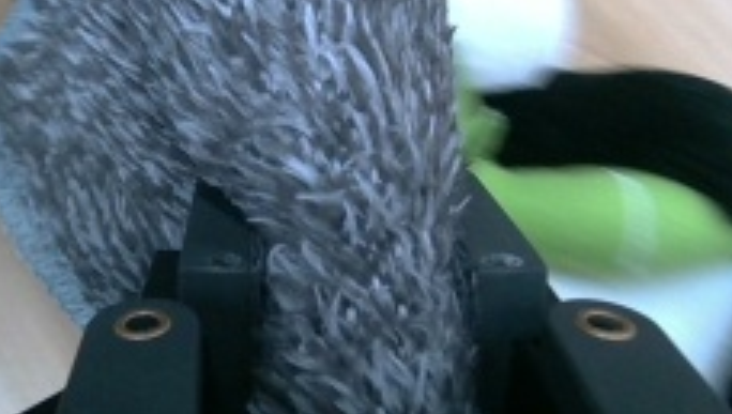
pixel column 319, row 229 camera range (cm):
7.9
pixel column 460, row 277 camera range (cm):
8.1
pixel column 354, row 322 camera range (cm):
7.6
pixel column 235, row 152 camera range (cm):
8.3
